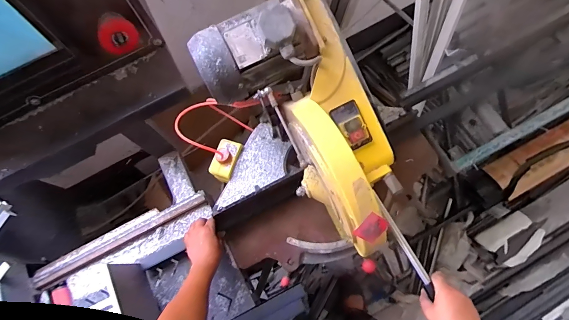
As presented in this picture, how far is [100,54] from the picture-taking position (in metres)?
0.392

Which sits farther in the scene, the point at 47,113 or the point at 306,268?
the point at 306,268

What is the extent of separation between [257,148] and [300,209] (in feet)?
0.641

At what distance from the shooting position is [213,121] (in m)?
1.263

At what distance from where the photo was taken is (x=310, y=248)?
0.789m

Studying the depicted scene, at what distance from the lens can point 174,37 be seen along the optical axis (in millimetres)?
987

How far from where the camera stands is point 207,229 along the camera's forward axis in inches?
29.61

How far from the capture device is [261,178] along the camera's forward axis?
842mm

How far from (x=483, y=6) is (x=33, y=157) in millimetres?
1888

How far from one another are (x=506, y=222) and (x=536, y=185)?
0.199 meters

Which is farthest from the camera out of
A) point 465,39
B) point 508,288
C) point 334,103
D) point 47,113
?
point 465,39

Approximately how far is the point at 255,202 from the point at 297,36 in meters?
0.392

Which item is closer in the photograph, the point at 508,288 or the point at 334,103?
the point at 334,103

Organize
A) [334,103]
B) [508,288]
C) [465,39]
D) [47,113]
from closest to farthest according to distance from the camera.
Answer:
[47,113], [334,103], [508,288], [465,39]

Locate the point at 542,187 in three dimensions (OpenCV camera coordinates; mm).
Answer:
(1096, 115, 1388)

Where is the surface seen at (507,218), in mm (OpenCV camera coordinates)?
(943, 249, 1384)

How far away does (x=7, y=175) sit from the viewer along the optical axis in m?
0.380

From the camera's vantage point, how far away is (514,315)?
1319 mm

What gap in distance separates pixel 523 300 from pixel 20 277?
170.6cm

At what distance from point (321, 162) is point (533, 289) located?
4.364ft

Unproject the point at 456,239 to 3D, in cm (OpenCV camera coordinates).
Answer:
(71.9, 33.2, 137.2)

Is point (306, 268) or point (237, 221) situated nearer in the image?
point (237, 221)

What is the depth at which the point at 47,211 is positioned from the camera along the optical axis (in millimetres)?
1225
